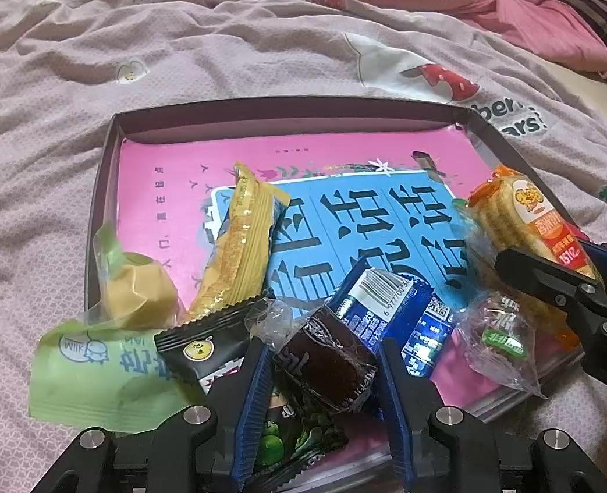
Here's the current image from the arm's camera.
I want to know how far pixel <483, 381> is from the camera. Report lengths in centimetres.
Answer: About 15.8 centimetres from the camera.
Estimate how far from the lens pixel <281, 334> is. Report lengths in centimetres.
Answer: Depth: 11.4 centimetres.
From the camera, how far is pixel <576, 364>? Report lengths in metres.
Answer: Pixel <576, 364> sits about 0.172 metres away.
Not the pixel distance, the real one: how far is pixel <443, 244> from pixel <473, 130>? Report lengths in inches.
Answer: Roughly 5.9 inches in a straight line.
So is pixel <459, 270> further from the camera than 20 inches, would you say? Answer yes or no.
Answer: No.
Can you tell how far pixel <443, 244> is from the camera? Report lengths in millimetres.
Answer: 214 millimetres, roughly.
